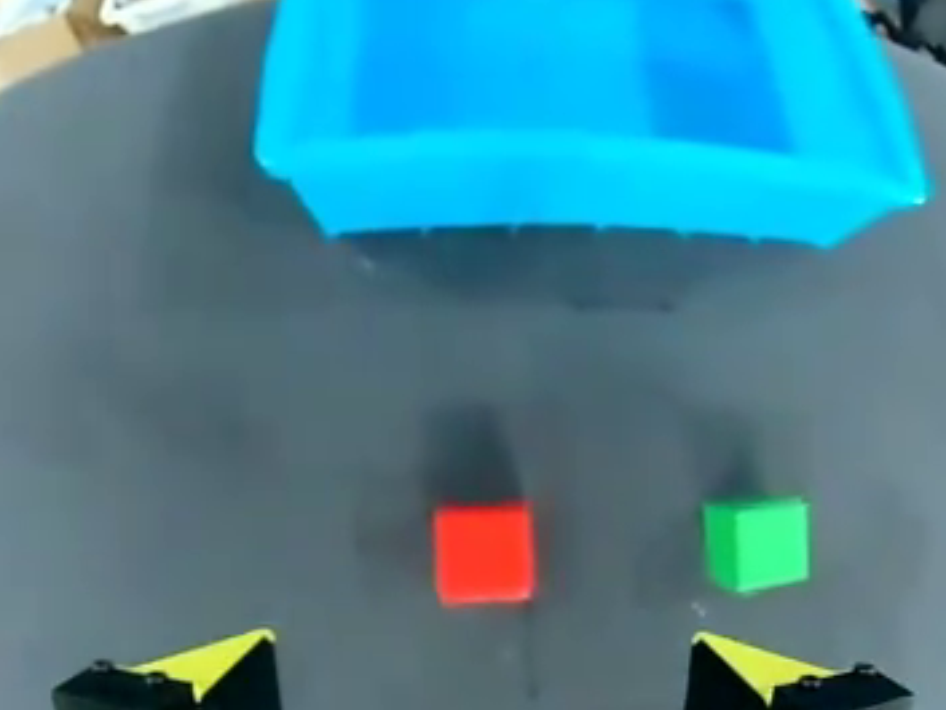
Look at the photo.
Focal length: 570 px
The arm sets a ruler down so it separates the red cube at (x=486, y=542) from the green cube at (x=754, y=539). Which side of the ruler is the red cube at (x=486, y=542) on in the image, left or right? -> Left.
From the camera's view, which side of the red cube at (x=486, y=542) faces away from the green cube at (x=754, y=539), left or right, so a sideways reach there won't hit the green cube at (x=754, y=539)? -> Left.
